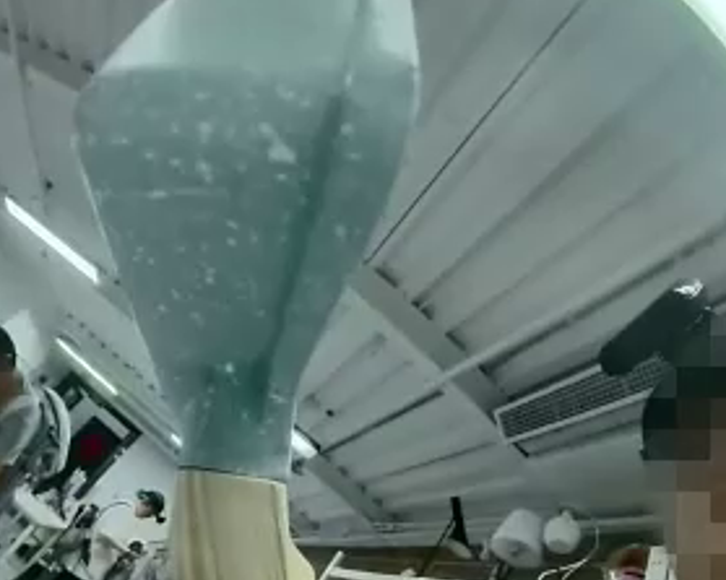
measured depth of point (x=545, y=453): 181.0 cm.
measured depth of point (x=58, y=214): 302.5 cm.
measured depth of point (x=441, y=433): 246.0 cm.
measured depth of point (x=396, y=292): 206.5 cm.
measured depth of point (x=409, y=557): 276.0 cm.
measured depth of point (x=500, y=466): 232.2 cm.
